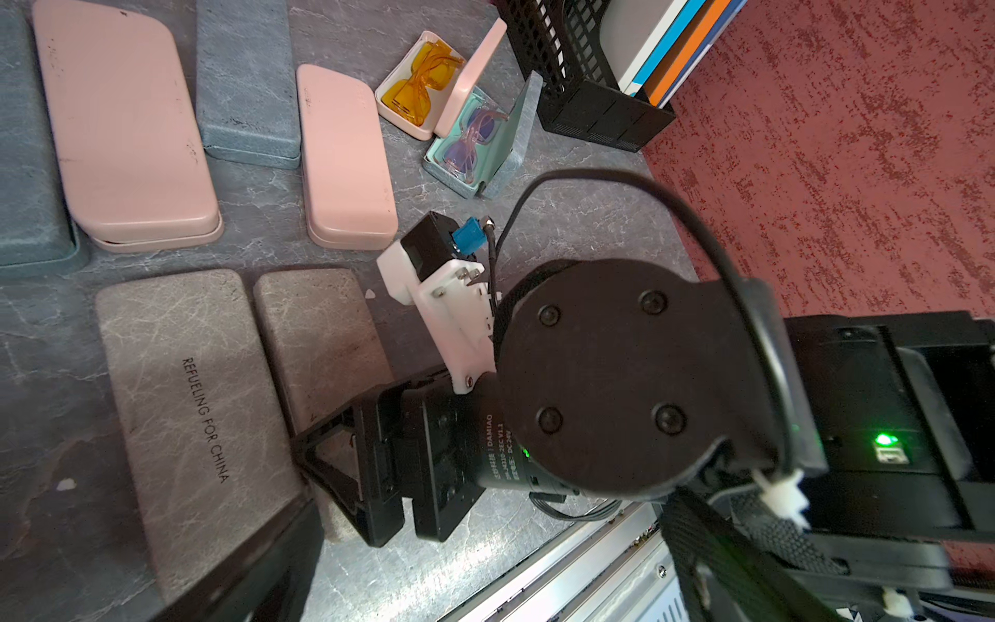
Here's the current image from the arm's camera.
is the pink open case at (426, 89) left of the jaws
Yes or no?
yes
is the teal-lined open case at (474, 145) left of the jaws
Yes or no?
yes
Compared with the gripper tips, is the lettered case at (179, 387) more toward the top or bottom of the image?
top
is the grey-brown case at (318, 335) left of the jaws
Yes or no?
yes
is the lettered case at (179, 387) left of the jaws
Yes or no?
yes
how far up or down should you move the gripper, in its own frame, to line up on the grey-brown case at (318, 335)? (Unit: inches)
1.3 down
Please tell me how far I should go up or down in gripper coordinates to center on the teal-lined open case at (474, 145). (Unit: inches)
2.4 up
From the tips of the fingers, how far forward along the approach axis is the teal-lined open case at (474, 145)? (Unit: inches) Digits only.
16.1
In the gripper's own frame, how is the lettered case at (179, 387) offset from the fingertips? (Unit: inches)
6.7 left, then 1.3 down, then 3.5 forward
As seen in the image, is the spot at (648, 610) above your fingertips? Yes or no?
no
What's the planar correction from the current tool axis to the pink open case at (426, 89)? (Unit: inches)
3.1 left, then 4.6 up
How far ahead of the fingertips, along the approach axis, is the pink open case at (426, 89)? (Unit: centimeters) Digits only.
40.8
